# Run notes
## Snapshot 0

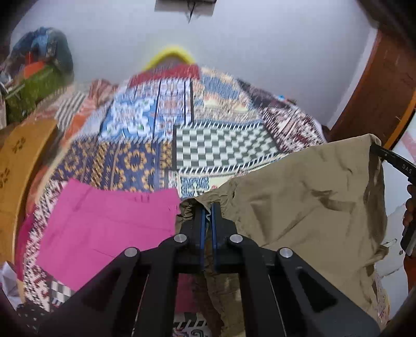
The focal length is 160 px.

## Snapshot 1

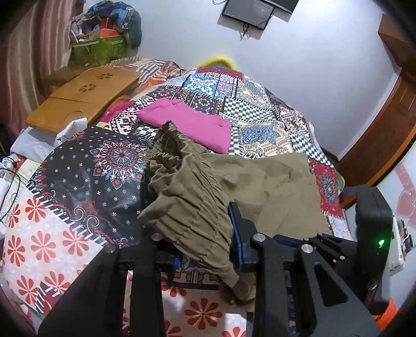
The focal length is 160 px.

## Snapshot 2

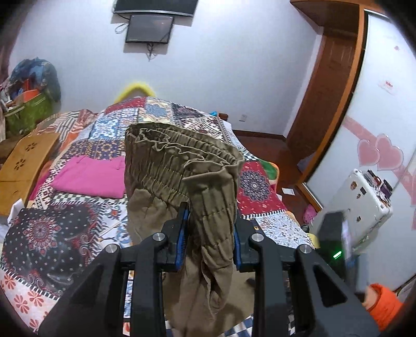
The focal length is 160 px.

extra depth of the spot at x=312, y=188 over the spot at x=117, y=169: 85cm
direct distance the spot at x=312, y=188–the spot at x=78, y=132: 185cm
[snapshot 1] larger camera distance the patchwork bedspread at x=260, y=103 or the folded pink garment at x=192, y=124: the patchwork bedspread
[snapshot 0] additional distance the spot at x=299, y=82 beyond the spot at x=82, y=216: 107cm
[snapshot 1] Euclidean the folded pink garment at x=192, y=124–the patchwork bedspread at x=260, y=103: 39cm
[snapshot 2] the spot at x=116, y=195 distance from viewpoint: 34cm
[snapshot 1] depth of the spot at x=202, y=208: 9cm
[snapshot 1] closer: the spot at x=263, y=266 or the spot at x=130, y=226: the spot at x=263, y=266
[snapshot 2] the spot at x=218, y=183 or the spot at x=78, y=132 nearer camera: the spot at x=218, y=183
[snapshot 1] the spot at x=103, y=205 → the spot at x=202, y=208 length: 17cm
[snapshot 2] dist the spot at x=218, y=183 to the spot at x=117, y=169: 43cm
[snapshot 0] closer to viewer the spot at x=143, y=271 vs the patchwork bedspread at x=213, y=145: the spot at x=143, y=271
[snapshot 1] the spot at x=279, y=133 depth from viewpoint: 45cm
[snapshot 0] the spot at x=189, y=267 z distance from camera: 7cm
